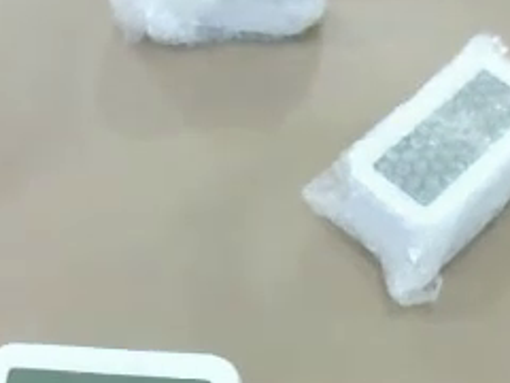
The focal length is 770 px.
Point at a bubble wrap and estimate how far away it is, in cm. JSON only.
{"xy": [443, 164], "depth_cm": 41.9}
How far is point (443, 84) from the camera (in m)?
0.447
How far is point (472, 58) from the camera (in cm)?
45.4
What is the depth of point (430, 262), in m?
0.408
